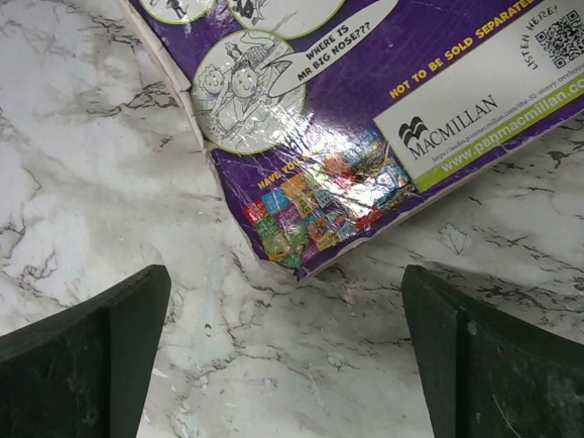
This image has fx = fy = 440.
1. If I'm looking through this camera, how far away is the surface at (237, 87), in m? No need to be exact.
0.15m
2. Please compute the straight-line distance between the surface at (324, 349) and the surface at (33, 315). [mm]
169mm
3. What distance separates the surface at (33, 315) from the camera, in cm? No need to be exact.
24cm
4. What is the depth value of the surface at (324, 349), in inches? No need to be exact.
7in
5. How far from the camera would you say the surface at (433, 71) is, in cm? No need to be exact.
13cm
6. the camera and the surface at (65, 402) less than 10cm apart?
yes
